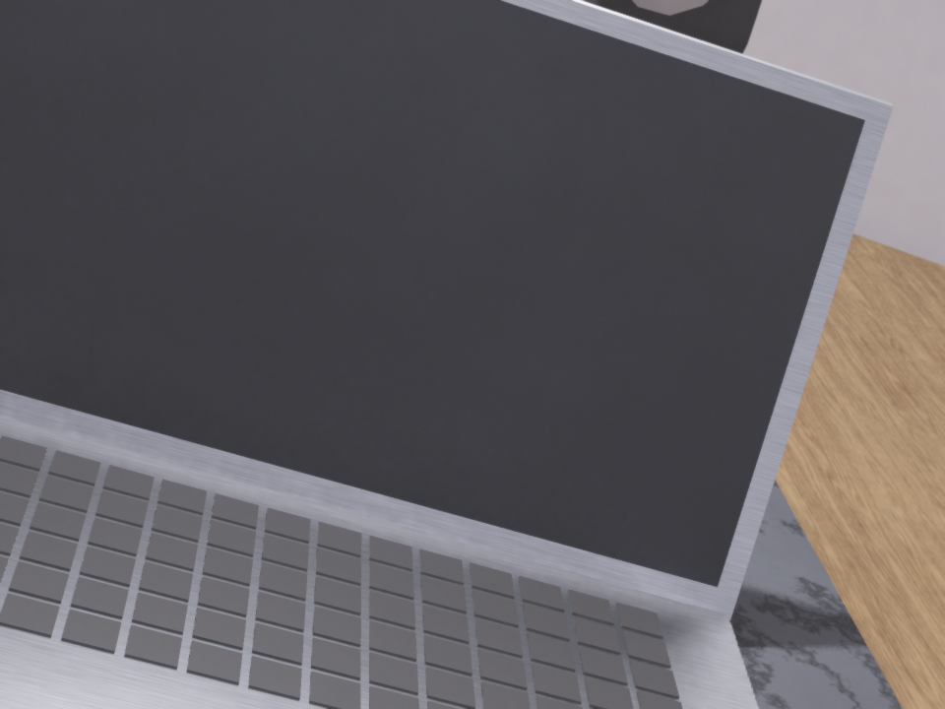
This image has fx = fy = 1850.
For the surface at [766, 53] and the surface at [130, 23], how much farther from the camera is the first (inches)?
Roughly 141.3 in.
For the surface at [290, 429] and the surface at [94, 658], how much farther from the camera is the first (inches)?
Roughly 5.0 in.
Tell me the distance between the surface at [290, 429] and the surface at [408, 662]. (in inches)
Roughly 4.4 in.
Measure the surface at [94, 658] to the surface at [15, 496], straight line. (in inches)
Roughly 3.4 in.
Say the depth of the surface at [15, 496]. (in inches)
Roughly 23.9 in.
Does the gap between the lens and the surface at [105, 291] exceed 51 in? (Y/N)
N.
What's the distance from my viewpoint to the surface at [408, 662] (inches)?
Roughly 23.4 in.
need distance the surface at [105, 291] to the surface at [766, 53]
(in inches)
Roughly 146.8 in.
